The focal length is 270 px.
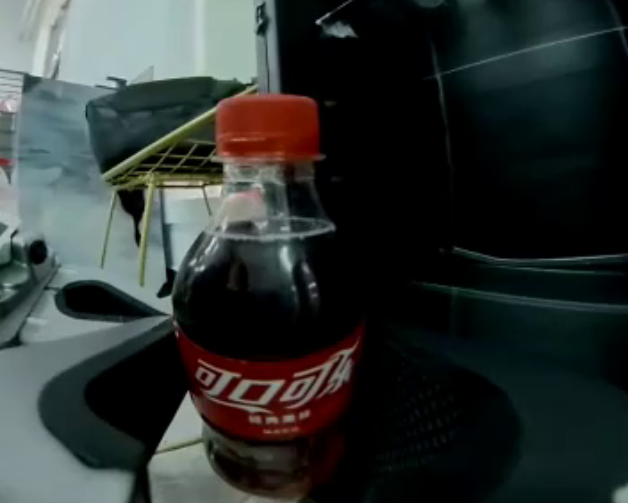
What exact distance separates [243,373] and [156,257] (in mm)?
1063

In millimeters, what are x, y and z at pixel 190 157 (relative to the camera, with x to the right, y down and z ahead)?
(-200, -148, 388)

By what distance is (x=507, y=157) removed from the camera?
325mm

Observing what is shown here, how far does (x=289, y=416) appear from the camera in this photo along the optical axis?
76 millimetres

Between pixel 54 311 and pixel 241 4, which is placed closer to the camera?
pixel 54 311

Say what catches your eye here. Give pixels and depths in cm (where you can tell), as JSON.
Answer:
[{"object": "bottle", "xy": [270, 311], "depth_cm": 6.5}, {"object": "fridge", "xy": [568, 100]}]

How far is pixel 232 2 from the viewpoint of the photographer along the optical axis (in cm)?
88.4

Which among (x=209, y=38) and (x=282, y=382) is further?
(x=209, y=38)

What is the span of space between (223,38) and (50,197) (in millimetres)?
1009

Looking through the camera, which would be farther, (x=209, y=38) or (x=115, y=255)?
(x=209, y=38)

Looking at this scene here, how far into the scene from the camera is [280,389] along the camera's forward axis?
7.1cm

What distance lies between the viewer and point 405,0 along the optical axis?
29.0 cm

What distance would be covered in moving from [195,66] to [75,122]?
0.65 metres

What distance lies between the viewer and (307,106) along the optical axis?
0.226 feet

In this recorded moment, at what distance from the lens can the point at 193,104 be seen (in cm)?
41.9

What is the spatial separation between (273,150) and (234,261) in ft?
0.10

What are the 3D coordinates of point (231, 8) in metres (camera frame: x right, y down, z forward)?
(-0.361, -1.124, 0.898)

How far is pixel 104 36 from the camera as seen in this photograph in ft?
3.61
